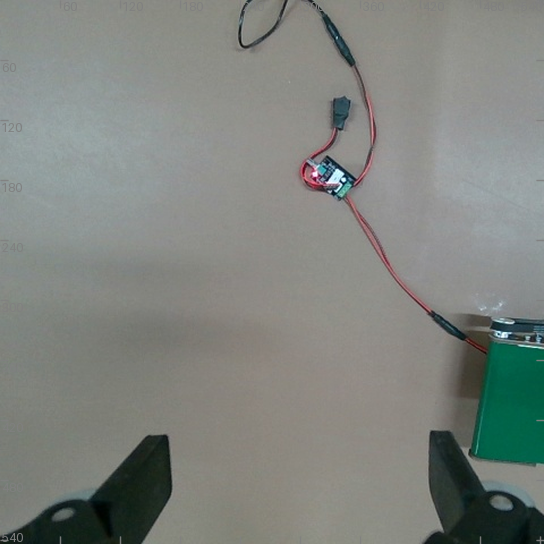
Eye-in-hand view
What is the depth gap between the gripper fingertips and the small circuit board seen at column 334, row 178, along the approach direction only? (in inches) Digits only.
15.8

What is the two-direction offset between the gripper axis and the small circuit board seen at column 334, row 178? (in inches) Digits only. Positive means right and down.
[+0.6, -5.9]

